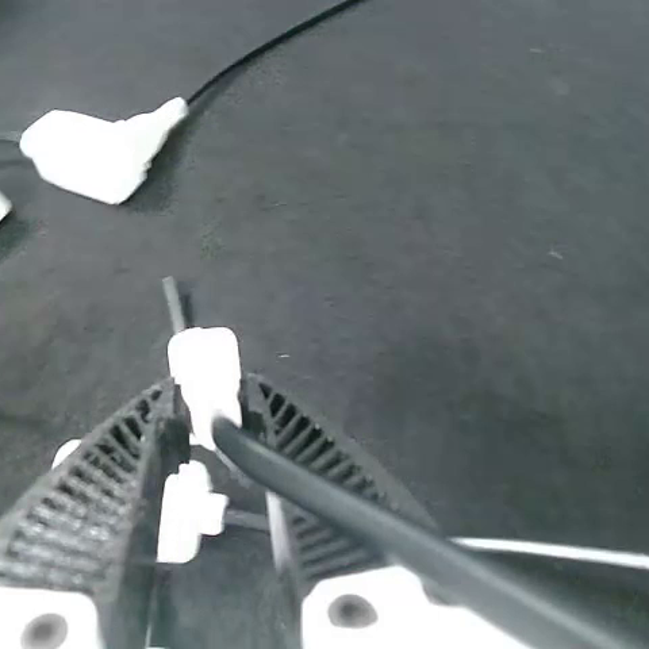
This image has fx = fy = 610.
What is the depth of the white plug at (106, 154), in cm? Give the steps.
True size ~ 3.7 cm
Opposite edges: (103, 120), (112, 202)
Apparent size = sqrt((112 - 103)**2 + (202 - 120)**2) = 82 px
Distance = focal length * true size / apparent size = 610 * 3.7 / 82 = 27.5 cm
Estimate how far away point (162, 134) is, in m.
0.290
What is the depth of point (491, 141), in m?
0.259
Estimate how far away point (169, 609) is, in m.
0.193
